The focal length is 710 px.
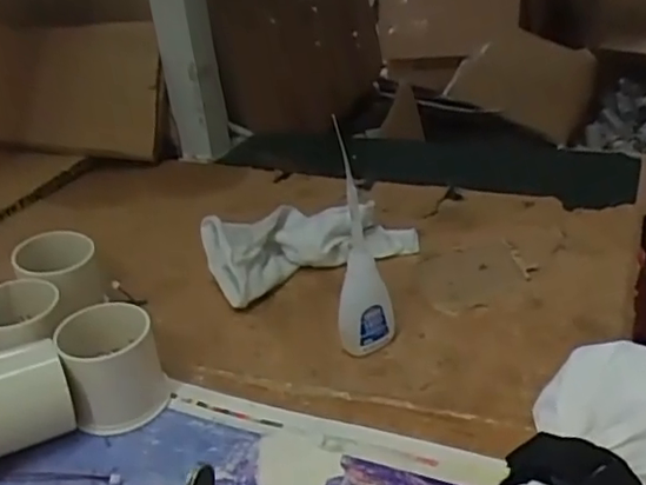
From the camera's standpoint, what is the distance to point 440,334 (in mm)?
441

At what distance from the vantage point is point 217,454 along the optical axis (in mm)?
363

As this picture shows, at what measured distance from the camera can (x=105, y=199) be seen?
2.141ft

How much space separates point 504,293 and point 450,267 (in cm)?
4.9

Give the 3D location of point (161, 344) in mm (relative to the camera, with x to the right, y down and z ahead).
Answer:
(-102, 64, 448)

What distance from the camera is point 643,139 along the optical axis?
1442mm

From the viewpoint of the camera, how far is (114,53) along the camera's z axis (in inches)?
27.66

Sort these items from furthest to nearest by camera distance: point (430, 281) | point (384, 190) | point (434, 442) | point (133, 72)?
point (133, 72) > point (384, 190) > point (430, 281) > point (434, 442)

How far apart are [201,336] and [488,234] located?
230mm

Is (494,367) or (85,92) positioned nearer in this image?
(494,367)

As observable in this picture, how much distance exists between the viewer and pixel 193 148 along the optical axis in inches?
29.28

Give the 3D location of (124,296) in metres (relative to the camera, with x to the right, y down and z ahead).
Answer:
(-0.134, 0.036, 0.479)

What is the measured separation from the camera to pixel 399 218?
59.3 centimetres

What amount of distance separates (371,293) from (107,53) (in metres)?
0.43

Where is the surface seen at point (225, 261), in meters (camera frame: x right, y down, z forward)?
(-0.068, 0.014, 0.495)

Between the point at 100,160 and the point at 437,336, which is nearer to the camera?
the point at 437,336

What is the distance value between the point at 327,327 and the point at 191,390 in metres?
0.10

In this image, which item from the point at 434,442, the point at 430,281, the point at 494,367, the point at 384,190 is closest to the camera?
the point at 434,442

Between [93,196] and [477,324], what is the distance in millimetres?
391

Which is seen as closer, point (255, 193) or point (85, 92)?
point (255, 193)

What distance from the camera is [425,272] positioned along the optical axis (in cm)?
50.8

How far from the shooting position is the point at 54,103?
733 millimetres
